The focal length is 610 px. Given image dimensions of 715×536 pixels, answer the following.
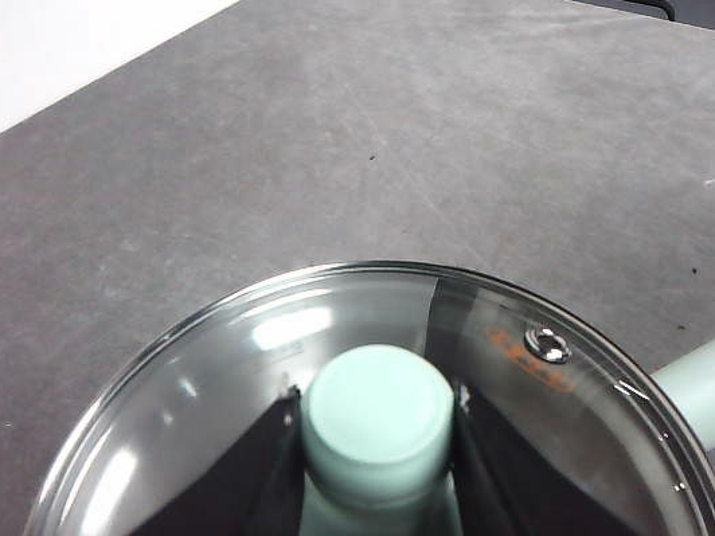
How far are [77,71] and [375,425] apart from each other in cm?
56.1

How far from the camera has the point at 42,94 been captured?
0.541 meters

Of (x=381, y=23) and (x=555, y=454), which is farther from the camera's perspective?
(x=381, y=23)

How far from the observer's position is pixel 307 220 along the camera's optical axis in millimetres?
434

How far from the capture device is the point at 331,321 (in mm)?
181

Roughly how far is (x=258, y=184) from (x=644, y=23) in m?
0.466

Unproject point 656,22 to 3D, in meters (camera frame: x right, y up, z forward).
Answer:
(0.321, 0.264, 0.644)

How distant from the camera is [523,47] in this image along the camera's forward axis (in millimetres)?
610

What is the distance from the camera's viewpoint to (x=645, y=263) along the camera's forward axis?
0.394m

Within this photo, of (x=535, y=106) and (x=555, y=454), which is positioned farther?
(x=535, y=106)

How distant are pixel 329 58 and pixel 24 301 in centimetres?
36.1

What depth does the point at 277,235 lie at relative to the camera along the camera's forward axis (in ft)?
1.387

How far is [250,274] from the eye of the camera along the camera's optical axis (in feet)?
1.302

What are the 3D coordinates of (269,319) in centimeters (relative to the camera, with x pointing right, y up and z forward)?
(-2.6, -1.5, 18.0)

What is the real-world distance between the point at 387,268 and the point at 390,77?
1.396ft

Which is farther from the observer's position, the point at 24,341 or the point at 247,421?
the point at 24,341

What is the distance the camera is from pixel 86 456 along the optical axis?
0.492 ft
